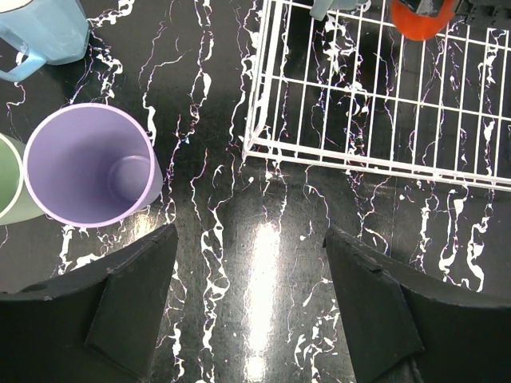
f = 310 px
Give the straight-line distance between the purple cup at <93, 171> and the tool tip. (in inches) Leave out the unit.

8.9

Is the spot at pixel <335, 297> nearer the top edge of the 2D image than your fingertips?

no

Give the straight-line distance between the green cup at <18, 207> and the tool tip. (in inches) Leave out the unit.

8.0

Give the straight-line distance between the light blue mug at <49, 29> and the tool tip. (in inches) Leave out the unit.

10.4

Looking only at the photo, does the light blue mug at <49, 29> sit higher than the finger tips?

yes

